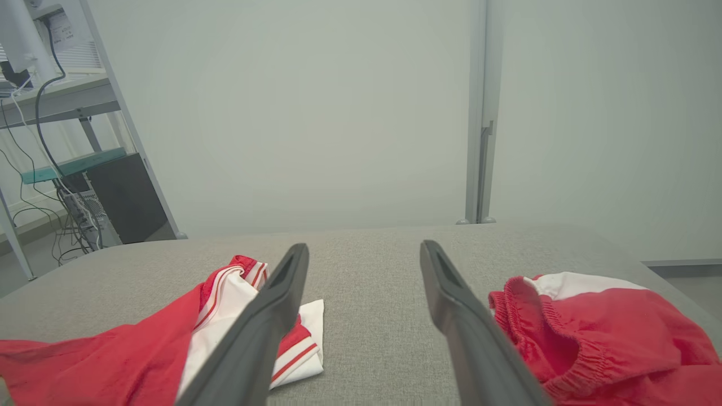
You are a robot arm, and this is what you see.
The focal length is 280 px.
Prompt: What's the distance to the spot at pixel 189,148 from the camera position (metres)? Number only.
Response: 0.834

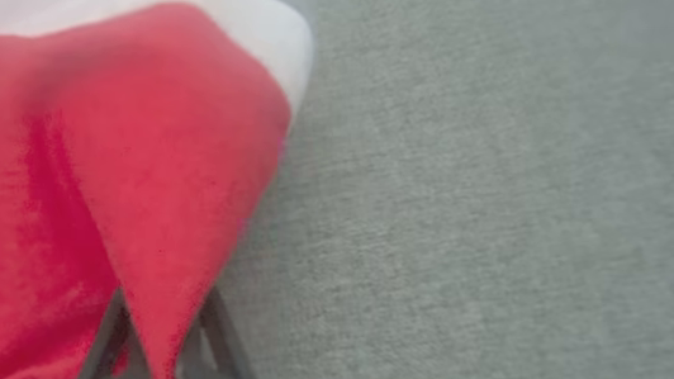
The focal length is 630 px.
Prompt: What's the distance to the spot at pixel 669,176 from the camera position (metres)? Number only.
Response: 0.146

